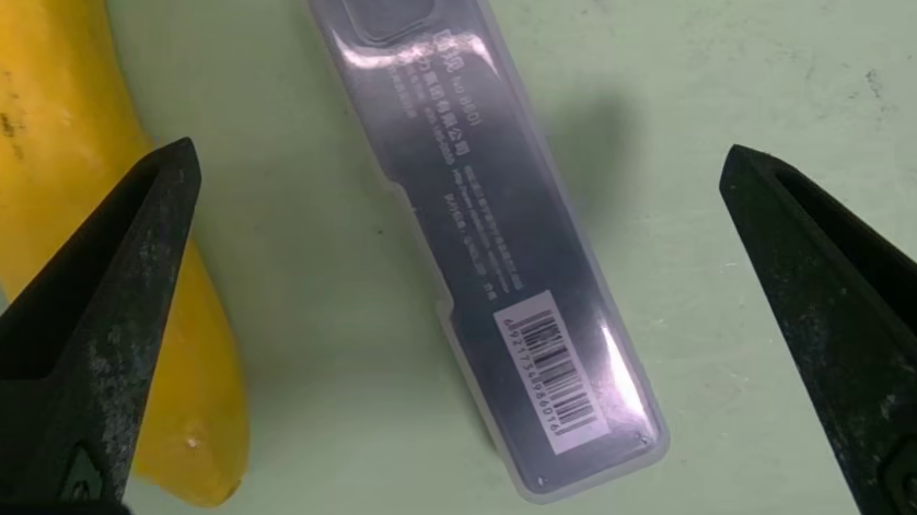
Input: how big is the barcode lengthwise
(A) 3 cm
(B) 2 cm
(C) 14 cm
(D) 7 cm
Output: A
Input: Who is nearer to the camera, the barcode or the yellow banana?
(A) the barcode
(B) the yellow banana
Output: B
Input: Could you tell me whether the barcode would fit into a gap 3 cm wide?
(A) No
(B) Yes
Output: B
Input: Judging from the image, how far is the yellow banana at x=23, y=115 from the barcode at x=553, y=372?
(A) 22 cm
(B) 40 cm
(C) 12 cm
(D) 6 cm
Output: C
